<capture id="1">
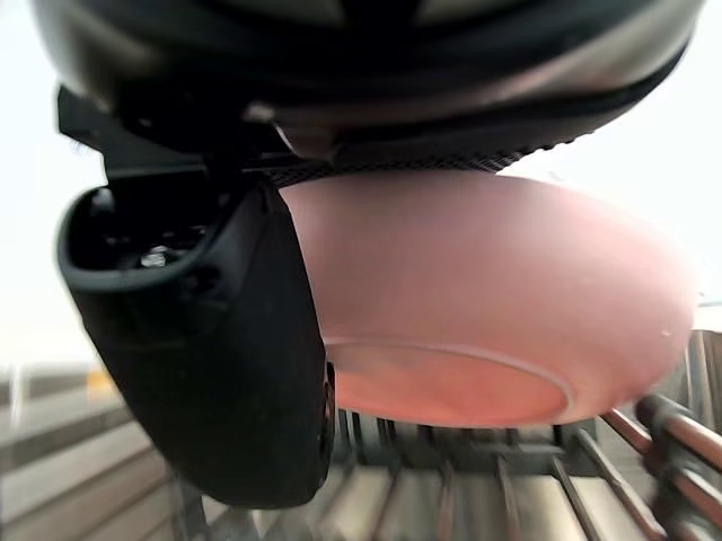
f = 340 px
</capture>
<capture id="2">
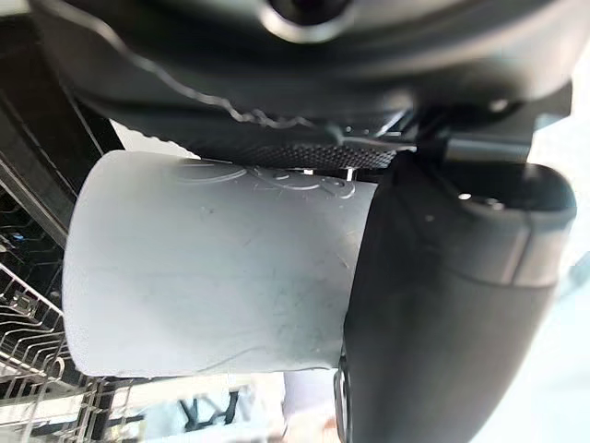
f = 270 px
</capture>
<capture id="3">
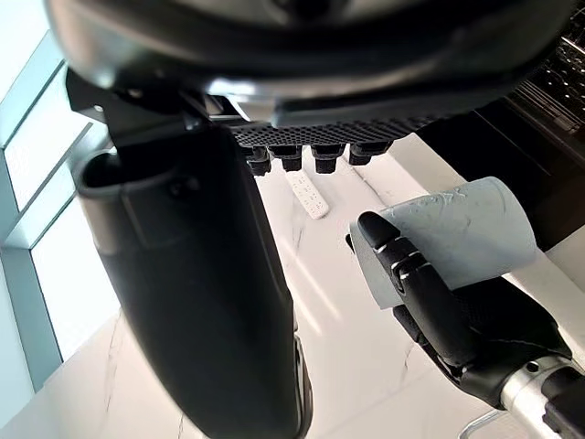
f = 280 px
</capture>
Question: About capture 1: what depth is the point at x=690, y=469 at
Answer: Maybe 13.5 cm.

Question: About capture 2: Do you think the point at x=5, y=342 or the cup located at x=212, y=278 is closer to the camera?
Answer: Looks like the cup located at x=212, y=278.

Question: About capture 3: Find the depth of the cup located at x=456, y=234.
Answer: Depth: 19.6 cm.

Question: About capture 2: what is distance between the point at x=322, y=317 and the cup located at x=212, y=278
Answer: It comes to 3.3 cm.

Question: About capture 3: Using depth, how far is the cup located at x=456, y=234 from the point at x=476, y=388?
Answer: ~9.7 cm

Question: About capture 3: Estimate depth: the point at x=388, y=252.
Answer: Depth: 18.5 cm.

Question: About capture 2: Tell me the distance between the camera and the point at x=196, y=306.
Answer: Estimated at 7.4 cm.

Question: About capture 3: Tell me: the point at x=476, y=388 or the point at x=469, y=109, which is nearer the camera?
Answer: The closer one is the point at x=469, y=109.

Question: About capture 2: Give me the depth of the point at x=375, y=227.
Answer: I'd estimate 6.1 cm.

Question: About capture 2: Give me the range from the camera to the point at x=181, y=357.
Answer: 7.7 cm.

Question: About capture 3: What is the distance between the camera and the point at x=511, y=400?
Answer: About 15.2 cm.

